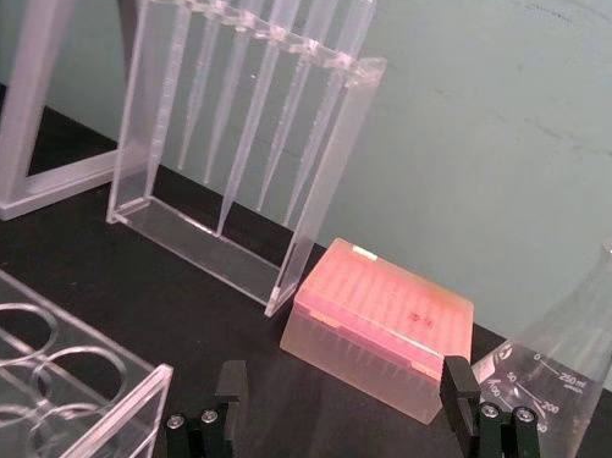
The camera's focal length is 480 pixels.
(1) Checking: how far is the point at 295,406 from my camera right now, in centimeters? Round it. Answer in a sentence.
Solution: The depth of the point at 295,406 is 29 cm.
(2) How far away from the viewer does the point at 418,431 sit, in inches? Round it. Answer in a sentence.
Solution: The estimated depth of the point at 418,431 from the camera is 12 in.
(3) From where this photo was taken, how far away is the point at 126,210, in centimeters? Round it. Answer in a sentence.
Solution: The point at 126,210 has a depth from the camera of 39 cm.
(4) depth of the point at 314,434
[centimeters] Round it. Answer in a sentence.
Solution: The depth of the point at 314,434 is 28 cm.
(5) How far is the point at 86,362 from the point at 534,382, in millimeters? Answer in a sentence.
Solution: distance from the point at 86,362 to the point at 534,382 is roughly 263 mm
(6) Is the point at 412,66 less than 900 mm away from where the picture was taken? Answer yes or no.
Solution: yes
